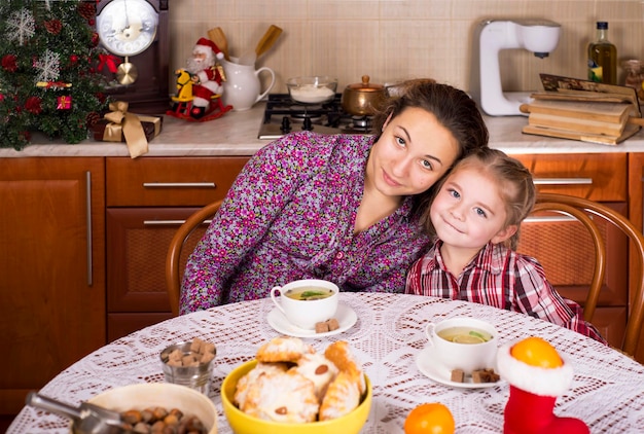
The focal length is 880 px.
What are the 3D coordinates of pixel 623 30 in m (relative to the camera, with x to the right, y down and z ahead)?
(1.10, -0.68, 3.22)

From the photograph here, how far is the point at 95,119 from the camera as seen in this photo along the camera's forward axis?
262 cm

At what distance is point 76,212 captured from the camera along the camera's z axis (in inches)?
104

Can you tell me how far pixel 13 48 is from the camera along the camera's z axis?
2525mm

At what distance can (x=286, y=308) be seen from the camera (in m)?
1.48

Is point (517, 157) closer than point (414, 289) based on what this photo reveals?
No

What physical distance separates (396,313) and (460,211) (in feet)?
1.17

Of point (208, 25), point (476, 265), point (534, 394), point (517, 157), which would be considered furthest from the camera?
point (208, 25)

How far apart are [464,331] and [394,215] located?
62 cm

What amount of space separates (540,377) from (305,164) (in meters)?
0.98

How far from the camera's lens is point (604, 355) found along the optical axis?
4.59 feet

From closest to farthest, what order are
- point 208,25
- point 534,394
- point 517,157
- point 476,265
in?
point 534,394 → point 476,265 → point 517,157 → point 208,25

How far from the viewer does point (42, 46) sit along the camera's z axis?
2.54 meters

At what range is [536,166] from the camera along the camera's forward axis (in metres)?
2.67

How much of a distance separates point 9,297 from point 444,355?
1.77m

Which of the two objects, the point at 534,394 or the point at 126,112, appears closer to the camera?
the point at 534,394

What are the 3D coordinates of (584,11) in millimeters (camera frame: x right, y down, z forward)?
(954, -745, 3205)

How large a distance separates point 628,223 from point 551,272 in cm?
82

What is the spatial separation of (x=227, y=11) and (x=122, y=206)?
0.91 m

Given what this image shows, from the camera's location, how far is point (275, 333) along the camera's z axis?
148 cm

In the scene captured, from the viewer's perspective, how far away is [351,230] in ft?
6.43

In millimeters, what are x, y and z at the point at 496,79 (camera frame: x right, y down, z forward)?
(587, -462, 2975)

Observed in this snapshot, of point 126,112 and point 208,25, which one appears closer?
point 126,112
